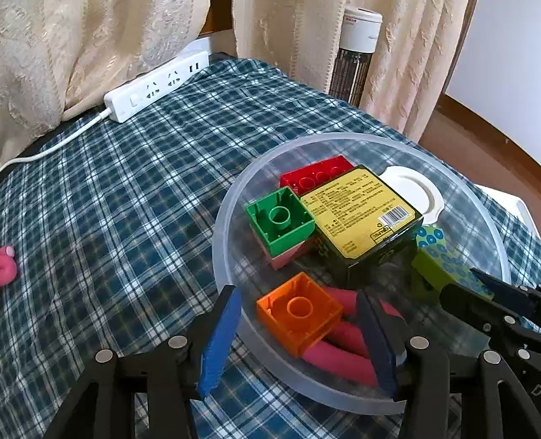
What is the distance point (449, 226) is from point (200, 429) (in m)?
0.258

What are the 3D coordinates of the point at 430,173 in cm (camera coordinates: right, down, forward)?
(15.1, -4.5, 21.4)

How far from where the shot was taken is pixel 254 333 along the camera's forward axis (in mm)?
123

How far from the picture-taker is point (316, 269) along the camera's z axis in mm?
180

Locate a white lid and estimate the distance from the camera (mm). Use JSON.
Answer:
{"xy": [417, 190], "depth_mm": 205}

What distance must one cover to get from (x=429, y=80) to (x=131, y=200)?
1.351 meters

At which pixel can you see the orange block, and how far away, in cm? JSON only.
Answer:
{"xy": [298, 313], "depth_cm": 12.6}

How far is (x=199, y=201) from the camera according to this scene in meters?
0.217

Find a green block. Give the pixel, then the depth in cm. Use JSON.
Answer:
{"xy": [281, 220], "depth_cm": 16.5}

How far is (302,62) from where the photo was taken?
46.2 cm

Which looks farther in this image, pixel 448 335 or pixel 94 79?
pixel 94 79

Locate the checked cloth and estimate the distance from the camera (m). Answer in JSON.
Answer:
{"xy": [126, 190], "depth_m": 0.229}

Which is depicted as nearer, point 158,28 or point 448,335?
point 448,335

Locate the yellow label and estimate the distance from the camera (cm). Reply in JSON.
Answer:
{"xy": [360, 215], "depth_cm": 15.7}

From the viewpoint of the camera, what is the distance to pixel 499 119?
5.009ft

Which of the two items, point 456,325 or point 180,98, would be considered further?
point 180,98

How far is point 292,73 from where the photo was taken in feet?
1.600

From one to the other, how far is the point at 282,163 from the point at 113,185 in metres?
0.174

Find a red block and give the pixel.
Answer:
(317, 175)

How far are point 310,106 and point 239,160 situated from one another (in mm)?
141

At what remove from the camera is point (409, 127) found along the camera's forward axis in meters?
1.213

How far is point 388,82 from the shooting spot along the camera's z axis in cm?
86.9

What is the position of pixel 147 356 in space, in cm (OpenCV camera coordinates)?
(-4.3, 4.6, 7.4)
